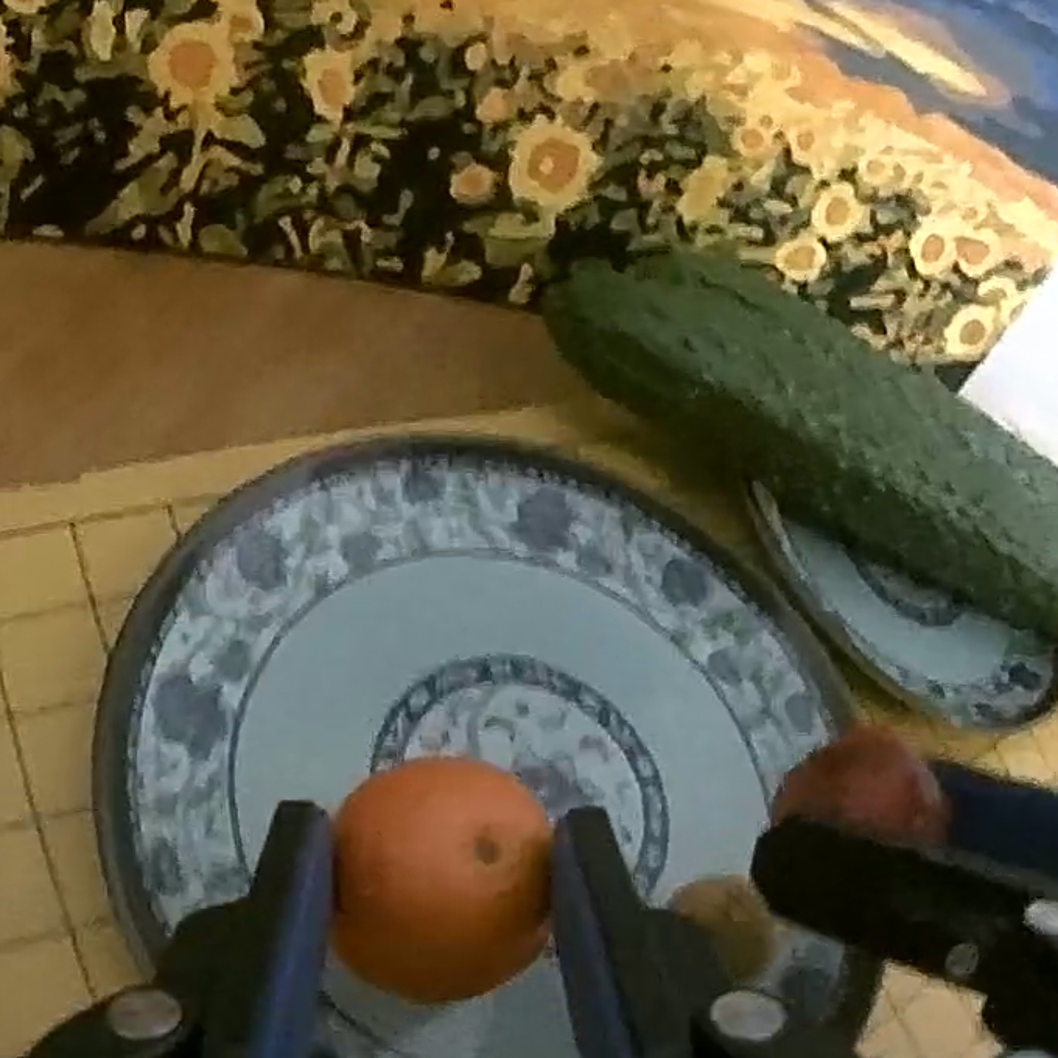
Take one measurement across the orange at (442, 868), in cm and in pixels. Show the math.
Physical size ≈ 3.4 cm
Endpoints: (442, 756), (442, 1004)
Size in pixels = 1004 − 756 = 248 px
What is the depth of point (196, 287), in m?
0.271
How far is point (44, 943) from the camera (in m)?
0.154
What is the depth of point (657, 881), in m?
0.193
